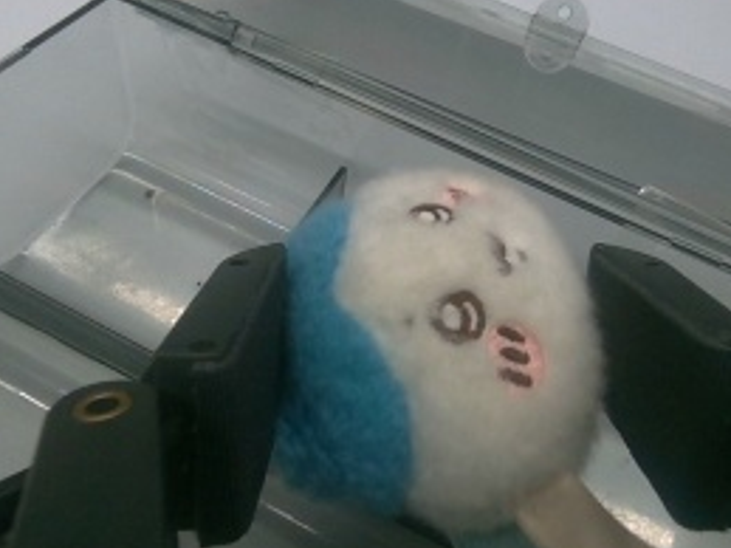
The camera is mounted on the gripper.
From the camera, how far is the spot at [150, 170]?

6.2 in.

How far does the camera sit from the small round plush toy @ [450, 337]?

2.9 in.

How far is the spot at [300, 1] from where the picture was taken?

8.3 in.

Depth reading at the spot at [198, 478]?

2.6 in.

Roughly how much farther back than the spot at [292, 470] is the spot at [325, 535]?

1.3 in.

